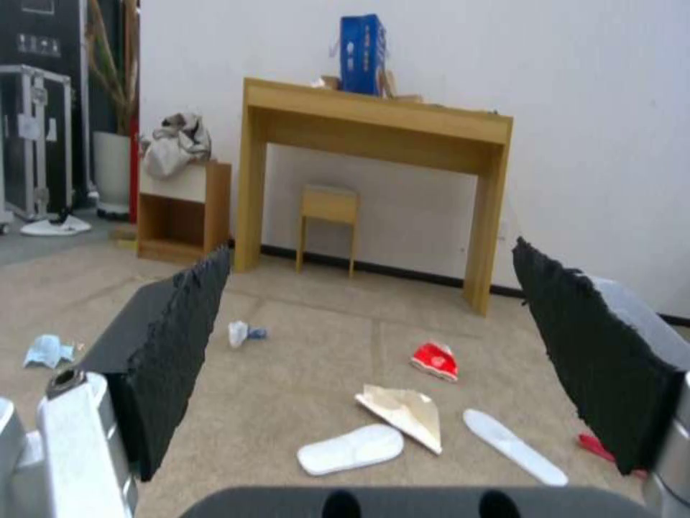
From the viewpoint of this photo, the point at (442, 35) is 210.2 centimeters away.
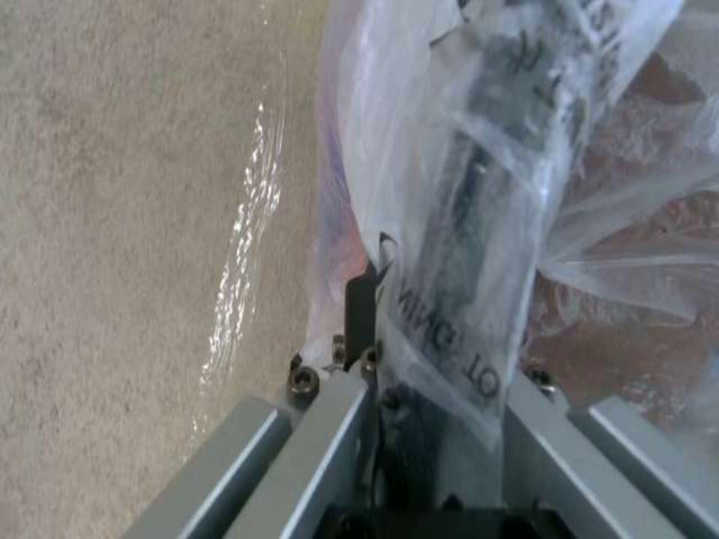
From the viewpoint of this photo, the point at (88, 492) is 40.2 centimeters away.
